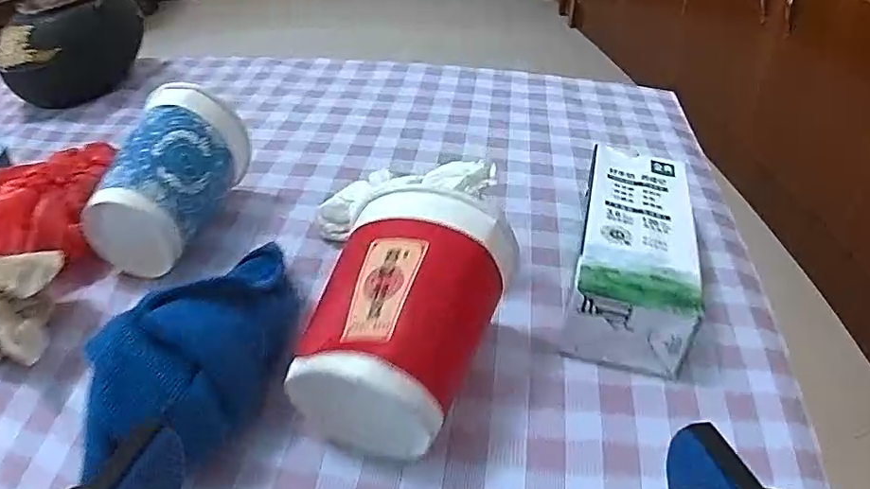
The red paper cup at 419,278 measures 5.5 cm across.
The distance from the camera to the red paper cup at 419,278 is 18.6 cm.
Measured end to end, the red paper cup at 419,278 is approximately 9.7 cm.
